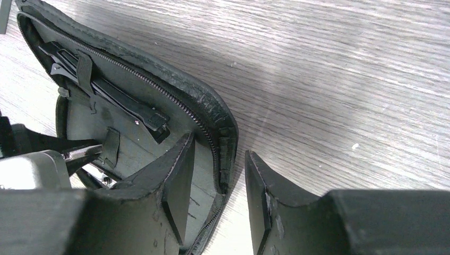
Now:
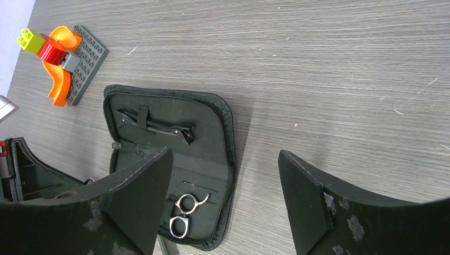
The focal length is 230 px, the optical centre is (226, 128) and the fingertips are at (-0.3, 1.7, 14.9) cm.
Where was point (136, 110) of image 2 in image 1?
[75, 53]
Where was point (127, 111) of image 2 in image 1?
[60, 52]
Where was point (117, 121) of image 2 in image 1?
[47, 66]
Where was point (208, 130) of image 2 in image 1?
[190, 134]
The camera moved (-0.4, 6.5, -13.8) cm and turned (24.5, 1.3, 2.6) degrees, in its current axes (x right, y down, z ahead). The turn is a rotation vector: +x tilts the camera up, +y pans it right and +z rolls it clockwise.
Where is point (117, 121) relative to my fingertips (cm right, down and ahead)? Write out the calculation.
In image 1: (47, 66)
Lens distortion: small
With the camera's turn undone = (47, 66) rotated by (-24.5, -1.3, -2.6) degrees = (41, 174)
Parallax in x = 41 - 117 = -76 px
Pixels from centre = 41 - 226 = -185 px
Depth = (focal length · move right - pixels from centre · move ahead) / parallax = (230 · (-0.4) - (-185) · (-13.8)) / (-76) = (-92 - 2553) / (-76) = -2645 / (-76) = 34.8 cm
Right of the camera ≈ -16.6 cm
Down from the camera ≈ -1.0 cm
From the fingertips = (right, down, depth) - fingertips = (-16.6, -1.0, 34.8) - (-0.3, 1.7, 14.9) = (-16.3, -2.7, 19.9) cm
Is that point where the fingertips would close? no
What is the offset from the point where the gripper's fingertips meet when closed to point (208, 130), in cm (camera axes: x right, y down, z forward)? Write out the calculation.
In image 1: (190, 134)
Lens distortion: small
With the camera's turn undone = (190, 134) rotated by (-24.5, -1.3, -2.6) degrees = (183, 242)
Parallax in y = 242 - 130 = 112 px
Pixels from centre = 242 - 128 = 114 px
Depth = (focal length · move down - pixels from centre · move ahead) / parallax = (230 · 6.5 - 114 · (-13.8)) / 112 = (1495 - (-1573.2)) / 112 = 3068.2 / 112 = 27.4 cm
Right of the camera = (x - centre x) · depth / focal length = (208 - 226) · 27.4 / 230 = -2.1 cm
Down from the camera = (y - centre y) · depth / focal length = (130 - 128) · 27.4 / 230 = 0.2 cm
From the fingertips = (right, down, depth) - fingertips = (-2.1, 0.2, 27.4) - (-0.3, 1.7, 14.9) = (-1.8, -1.5, 12.5) cm
Is that point where the fingertips would close? no
